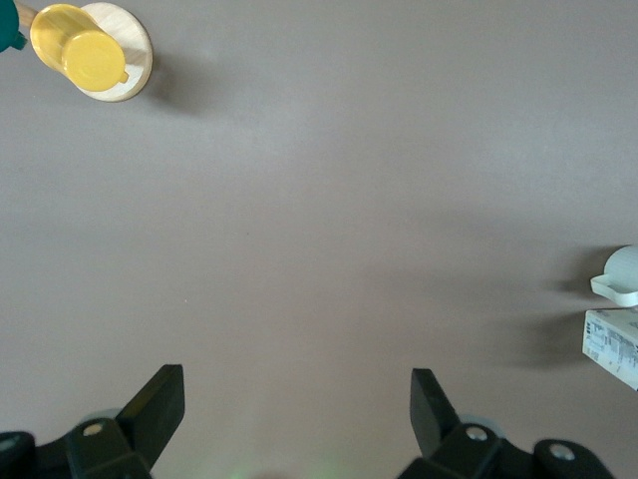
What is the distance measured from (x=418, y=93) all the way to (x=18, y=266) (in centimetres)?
69.4

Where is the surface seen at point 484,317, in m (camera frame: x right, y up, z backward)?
(0.254, -0.115, -0.601)

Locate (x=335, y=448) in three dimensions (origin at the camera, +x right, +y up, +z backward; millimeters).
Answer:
(23, -356, -668)

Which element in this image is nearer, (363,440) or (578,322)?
(578,322)

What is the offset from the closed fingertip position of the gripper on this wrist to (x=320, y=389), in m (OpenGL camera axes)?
(0.008, -0.182, -0.483)

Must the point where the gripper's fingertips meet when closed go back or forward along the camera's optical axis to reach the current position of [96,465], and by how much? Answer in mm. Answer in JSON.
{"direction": "back", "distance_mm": 76}

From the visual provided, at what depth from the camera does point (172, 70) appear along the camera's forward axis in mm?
556

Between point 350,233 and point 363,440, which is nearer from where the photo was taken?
point 350,233

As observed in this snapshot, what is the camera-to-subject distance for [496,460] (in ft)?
0.317

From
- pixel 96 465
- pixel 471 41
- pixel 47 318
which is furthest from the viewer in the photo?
pixel 47 318

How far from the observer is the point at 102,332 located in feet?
2.140

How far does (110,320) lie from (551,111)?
75.5 cm

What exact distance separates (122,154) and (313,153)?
294 mm

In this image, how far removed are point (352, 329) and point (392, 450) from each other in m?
0.233

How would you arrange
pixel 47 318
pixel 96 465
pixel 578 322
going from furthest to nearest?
1. pixel 47 318
2. pixel 578 322
3. pixel 96 465

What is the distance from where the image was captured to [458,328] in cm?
60.7

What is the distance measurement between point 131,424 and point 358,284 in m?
0.503

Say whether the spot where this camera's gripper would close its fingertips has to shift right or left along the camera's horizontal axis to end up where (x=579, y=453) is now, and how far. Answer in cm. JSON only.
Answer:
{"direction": "right", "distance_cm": 7.3}

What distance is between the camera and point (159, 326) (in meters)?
0.643

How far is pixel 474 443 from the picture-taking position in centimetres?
10.0

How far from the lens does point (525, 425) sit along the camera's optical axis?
63.4 cm

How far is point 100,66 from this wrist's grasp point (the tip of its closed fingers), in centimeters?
43.3

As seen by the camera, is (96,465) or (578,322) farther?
(578,322)

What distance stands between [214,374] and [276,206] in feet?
1.015

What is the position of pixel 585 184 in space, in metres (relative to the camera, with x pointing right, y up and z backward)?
(0.379, 0.086, -0.550)

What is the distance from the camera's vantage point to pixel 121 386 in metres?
0.671

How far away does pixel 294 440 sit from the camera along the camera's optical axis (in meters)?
0.671
